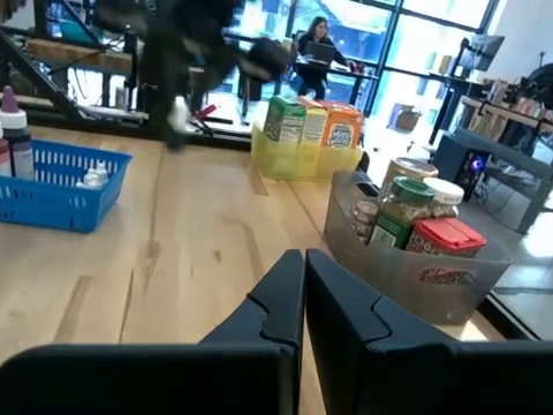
Please verify whether the lens is less than 720 cm from the table at (531,120).
Yep.
Does the spot at (20,326) or the spot at (501,17) sit farther from the camera?
spot at (501,17)
Seen from the camera, which is farther off, the spot at (13,54) or the spot at (212,259)?
spot at (13,54)
Which of the spot at (493,303) and the spot at (543,106) is at the front, depth-wise?
spot at (493,303)
How far from the camera would you say the spot at (401,387) is? Give it in cm. Leave out the unit.
4.7
